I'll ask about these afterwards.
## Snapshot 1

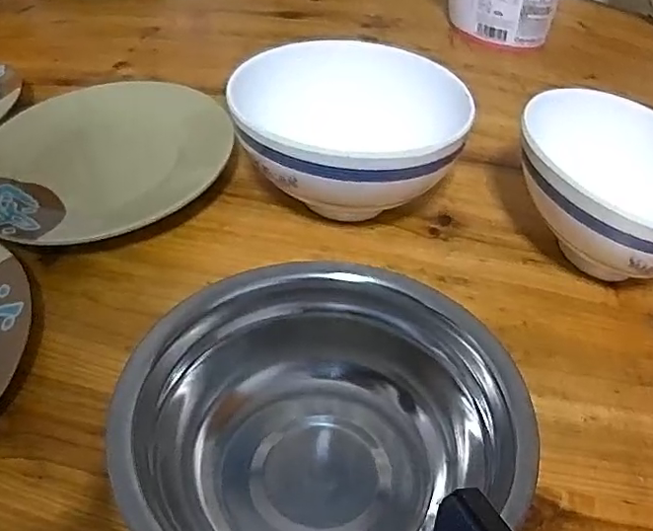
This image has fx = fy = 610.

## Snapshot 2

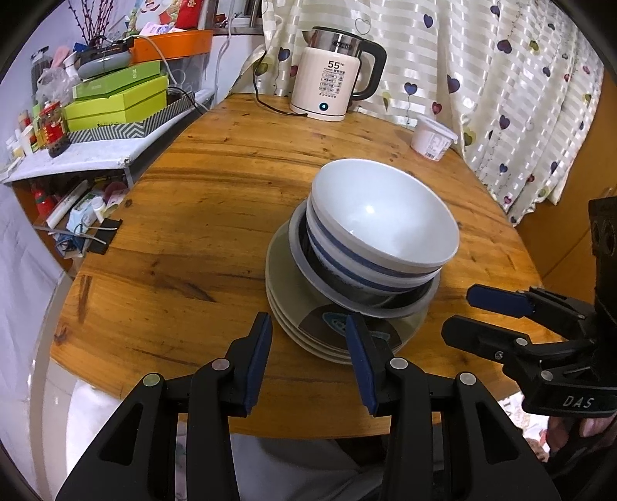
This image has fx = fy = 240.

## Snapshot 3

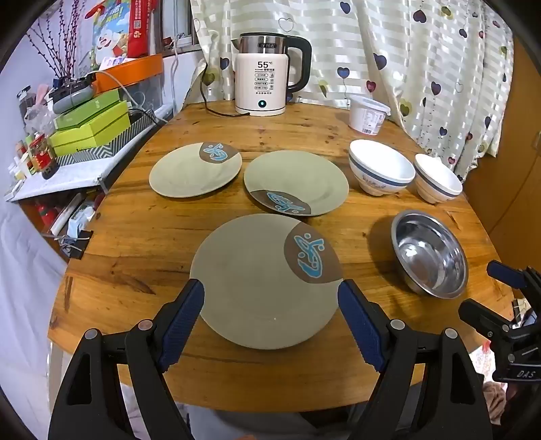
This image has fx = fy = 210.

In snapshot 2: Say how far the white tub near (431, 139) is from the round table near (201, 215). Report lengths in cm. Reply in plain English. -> They're about 52.3 centimetres apart.
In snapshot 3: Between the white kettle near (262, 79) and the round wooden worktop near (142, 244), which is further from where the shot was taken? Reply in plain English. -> Farther: the white kettle
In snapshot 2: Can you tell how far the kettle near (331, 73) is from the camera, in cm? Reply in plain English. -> Close to 40.5 centimetres.
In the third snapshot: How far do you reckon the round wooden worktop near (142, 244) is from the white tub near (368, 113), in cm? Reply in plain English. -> 54.6 centimetres
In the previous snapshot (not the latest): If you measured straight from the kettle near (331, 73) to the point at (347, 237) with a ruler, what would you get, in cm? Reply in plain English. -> Around 48.9 centimetres, point to point.
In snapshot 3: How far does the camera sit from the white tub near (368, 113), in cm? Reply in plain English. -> Estimated at 42.4 centimetres.
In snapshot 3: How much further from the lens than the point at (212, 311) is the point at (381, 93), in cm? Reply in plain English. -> The gap is 40.3 centimetres.
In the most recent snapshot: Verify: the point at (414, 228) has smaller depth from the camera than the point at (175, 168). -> yes
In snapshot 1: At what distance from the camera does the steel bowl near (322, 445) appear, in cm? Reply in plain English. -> Roughly 20.7 centimetres from the viewpoint.
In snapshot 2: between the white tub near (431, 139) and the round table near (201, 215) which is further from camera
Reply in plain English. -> The white tub, it's more distant.
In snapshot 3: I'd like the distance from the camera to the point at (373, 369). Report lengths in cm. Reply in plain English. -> Roughly 14.4 centimetres from the viewpoint.
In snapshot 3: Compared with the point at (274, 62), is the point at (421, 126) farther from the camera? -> yes
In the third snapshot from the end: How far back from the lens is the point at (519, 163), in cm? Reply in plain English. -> It's 34.7 centimetres away.
